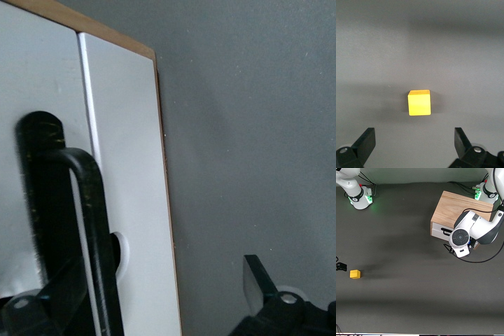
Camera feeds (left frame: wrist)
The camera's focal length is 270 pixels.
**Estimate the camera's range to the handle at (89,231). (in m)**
0.14

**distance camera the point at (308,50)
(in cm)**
23

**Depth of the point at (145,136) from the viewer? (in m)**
0.26

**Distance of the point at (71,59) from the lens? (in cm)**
17

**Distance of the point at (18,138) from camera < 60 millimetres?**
nope

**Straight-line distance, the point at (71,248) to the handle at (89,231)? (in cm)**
3

